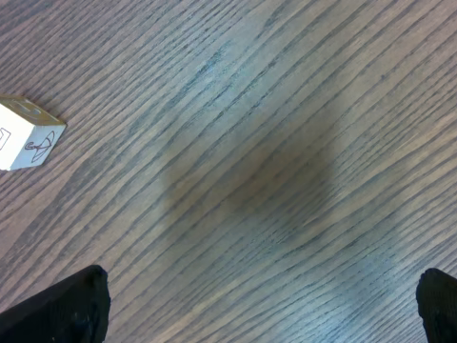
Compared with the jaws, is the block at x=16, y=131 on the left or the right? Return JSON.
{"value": "left"}
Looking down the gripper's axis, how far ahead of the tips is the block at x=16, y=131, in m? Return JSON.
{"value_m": 0.082}
